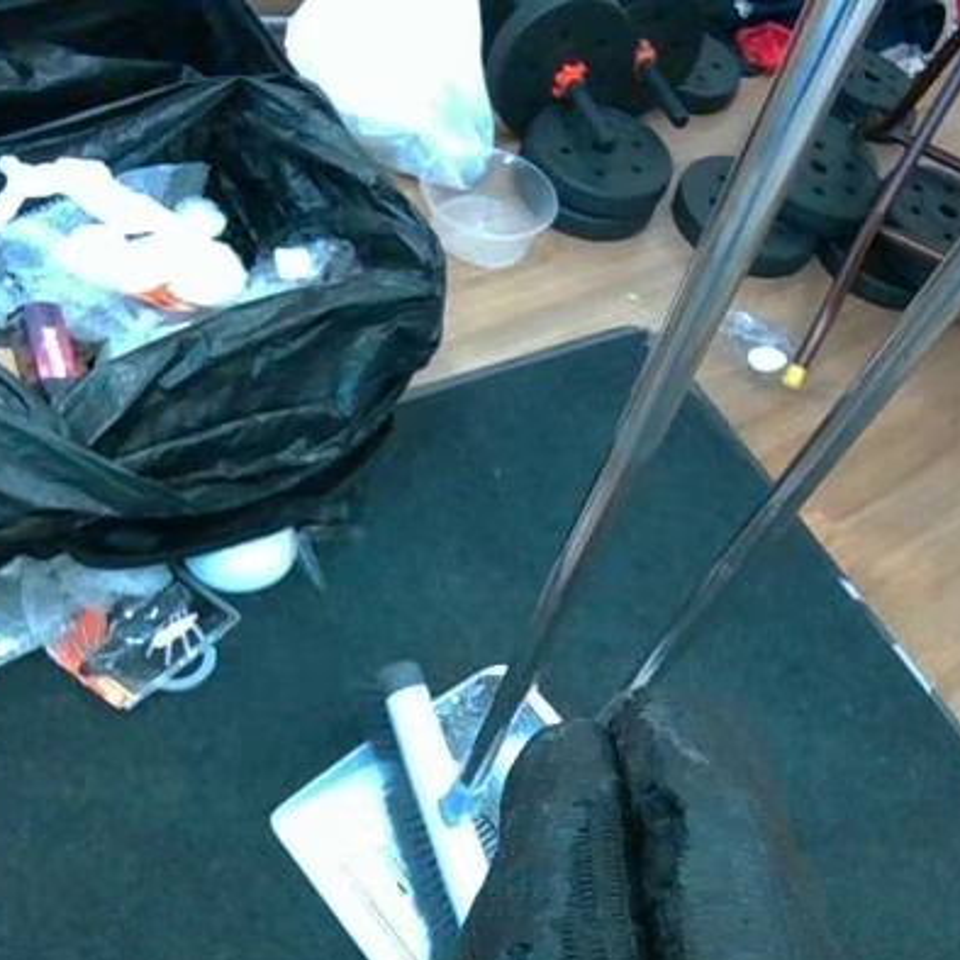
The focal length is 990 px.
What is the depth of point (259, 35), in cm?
85.8
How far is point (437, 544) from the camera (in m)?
0.955
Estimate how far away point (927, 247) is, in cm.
122.0
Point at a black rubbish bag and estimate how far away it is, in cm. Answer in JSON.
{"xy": [215, 437], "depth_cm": 77.5}
